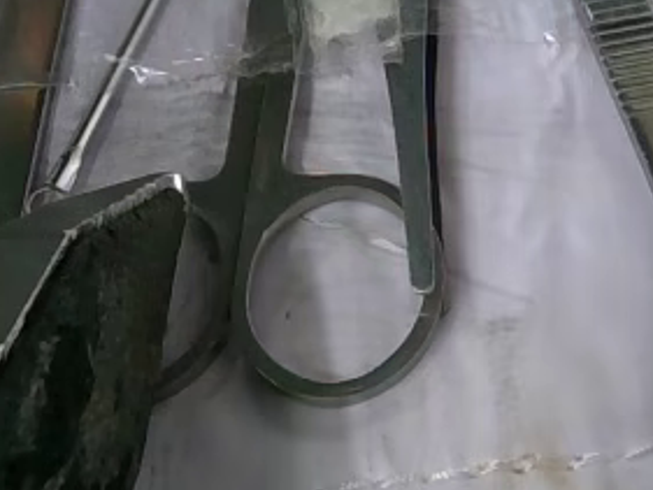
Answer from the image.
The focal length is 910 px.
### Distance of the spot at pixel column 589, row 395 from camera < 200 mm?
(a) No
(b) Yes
b

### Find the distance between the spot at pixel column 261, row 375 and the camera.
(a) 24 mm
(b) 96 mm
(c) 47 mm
b

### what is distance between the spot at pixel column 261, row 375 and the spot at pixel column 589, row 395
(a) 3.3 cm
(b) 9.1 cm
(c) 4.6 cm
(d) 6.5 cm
a

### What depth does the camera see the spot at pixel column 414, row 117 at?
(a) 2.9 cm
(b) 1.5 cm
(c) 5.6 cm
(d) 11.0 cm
d

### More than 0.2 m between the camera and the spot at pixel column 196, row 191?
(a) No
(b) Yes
a

